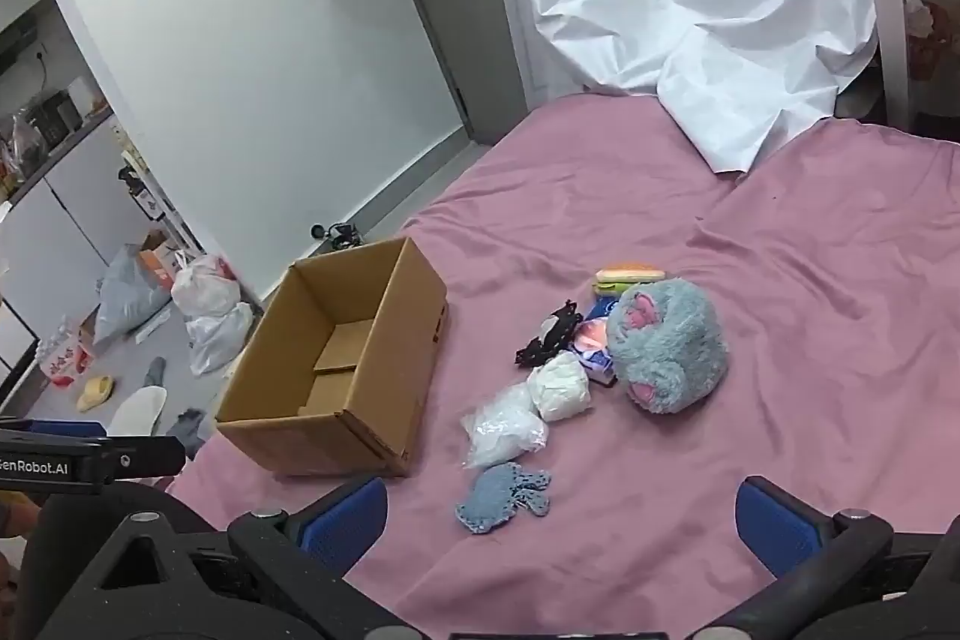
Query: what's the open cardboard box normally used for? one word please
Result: storage
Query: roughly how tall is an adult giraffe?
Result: an adult giraffe is roughly 4.5 to 5.5 metres tall.
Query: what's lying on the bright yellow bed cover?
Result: the bed cover is pink, not yellow
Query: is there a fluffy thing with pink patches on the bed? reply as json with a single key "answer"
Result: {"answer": "yes"}
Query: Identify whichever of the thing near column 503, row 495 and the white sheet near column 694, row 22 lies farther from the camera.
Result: white sheet
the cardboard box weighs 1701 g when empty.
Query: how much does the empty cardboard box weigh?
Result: the empty cardboard box weighs 1701 g.
